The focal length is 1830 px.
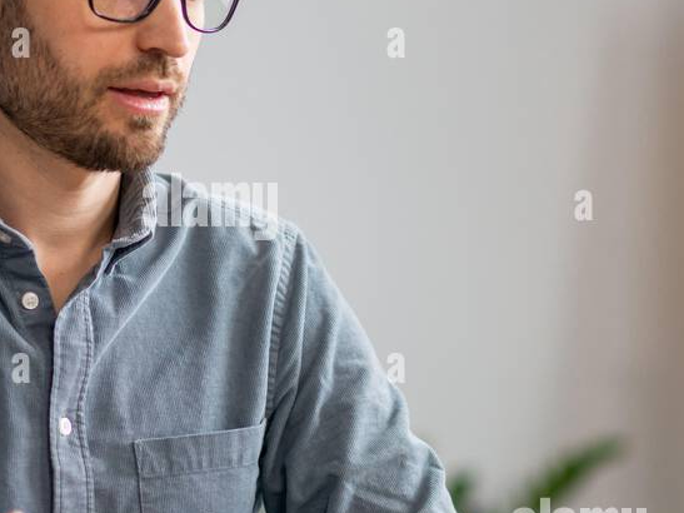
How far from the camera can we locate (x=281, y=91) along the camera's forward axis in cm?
391

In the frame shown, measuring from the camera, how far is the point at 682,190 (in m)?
4.10

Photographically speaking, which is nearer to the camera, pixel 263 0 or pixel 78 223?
pixel 78 223

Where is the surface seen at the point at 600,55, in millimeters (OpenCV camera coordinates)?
(567, -441, 4069)

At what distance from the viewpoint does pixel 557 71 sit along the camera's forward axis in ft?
13.3

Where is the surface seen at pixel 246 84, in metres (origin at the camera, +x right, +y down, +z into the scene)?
(-0.20, -0.37, 3.88)

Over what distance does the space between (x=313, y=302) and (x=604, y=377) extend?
2.48 meters

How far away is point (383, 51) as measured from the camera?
3.96 m

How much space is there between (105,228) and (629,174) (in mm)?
2582

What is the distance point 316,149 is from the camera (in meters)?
3.92

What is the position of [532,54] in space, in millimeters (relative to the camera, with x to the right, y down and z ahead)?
(415, -443, 4047)

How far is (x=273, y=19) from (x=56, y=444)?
249 cm

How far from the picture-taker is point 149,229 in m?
1.63

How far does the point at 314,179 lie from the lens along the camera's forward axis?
12.9 ft

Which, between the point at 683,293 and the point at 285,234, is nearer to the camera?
the point at 285,234

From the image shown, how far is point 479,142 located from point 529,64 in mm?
206

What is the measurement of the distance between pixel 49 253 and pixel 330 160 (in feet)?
7.71

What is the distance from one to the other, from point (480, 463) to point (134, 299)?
246 cm

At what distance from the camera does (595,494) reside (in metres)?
4.03

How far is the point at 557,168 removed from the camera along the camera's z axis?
4.04 meters

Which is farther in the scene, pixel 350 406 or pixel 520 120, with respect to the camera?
pixel 520 120
